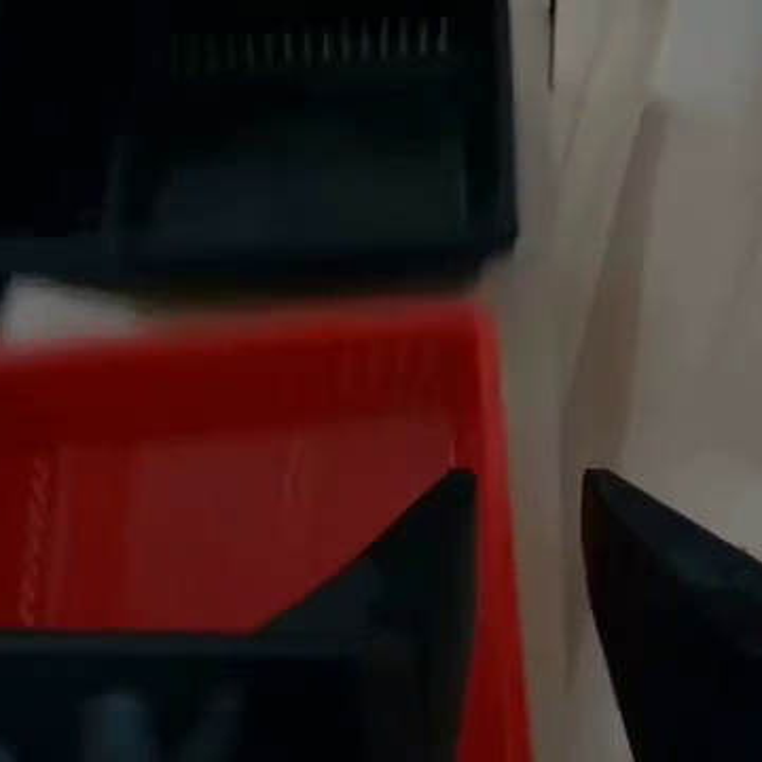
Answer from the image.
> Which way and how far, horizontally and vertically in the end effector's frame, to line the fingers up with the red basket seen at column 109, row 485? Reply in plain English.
You'd move 12.7 cm left and 4.7 cm down.
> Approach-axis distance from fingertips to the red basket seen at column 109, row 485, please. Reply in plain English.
The red basket is 9.4 cm ahead.
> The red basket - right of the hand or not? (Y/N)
N
